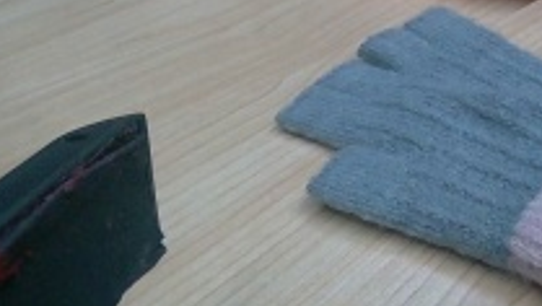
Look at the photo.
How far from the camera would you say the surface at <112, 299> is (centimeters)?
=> ~8.8 cm
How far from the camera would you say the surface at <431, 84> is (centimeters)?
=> ~20.7 cm
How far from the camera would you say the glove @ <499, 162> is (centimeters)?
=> ~16.5 cm
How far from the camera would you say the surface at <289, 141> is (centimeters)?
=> ~21.4 cm
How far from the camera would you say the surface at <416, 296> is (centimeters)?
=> ~15.1 cm
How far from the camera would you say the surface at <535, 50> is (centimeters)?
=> ~23.2 cm
